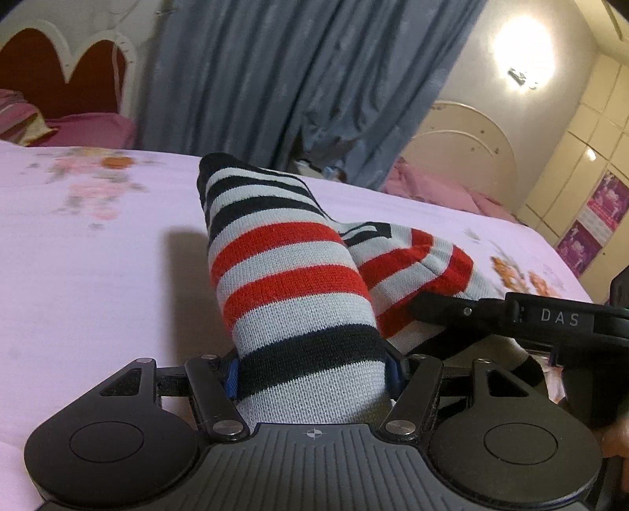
Question: Using depth, how far is point (442, 169) from point (306, 403) (m)? Number only.
Answer: 2.11

Question: What is the Euclidean distance between point (352, 34) and point (367, 135) (m)? Number only.
Answer: 0.56

Question: Depth reading at point (352, 34) (m)? Number only.
Answer: 1.05

Question: Between point (497, 113) and point (503, 177), what's the distance (m)? Number only.
Answer: 0.63

Question: What distance separates point (503, 177) from the camera (m)? Number only.
Answer: 2.06

Question: How much distance separates the camera from point (306, 403) (m)? Number only.
Answer: 0.10

Question: point (367, 135) further than 2 meters from cam
(yes/no)
Answer: No.

Question: Judge whether point (497, 113) lies more than 0.68 meters away from the camera. (yes/no)
Answer: Yes.

